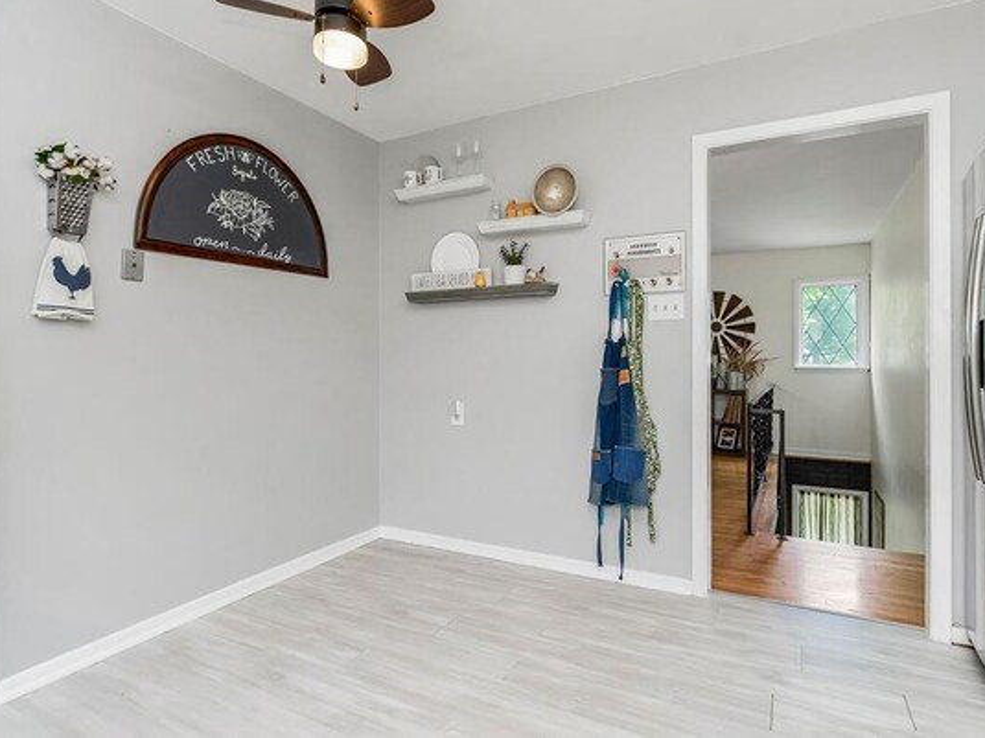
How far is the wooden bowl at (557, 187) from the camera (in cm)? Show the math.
Endpoints: (554, 164), (554, 215)
Actual span ≈ 27.1 cm
Apparent span = 215 − 164 = 51 px
Focal length ≈ 570 px
Distance from the camera = focal length × actual span ÷ apparent span = 570 × 27.1 ÷ 51 = 302.9 cm
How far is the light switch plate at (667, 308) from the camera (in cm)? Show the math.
Endpoints: (645, 306), (685, 306)
Actual span ≈ 19.9 cm
Apparent span = 685 − 645 = 40 px
Distance from the camera = focal length × actual span ÷ apparent span = 570 × 19.9 ÷ 40 = 283.6 cm
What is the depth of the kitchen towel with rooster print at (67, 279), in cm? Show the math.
Endpoints: (61, 238), (61, 320)
Actual span ≈ 30.0 cm
Apparent span = 320 − 238 = 82 px
Distance from the camera = focal length × actual span ÷ apparent span = 570 × 30.0 ÷ 82 = 208.5 cm
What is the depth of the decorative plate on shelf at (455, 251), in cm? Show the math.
Endpoints: (430, 255), (480, 255)
Actual span ≈ 29.8 cm
Apparent span = 480 − 430 = 50 px
Distance from the camera = focal length × actual span ÷ apparent span = 570 × 29.8 ÷ 50 = 339.7 cm
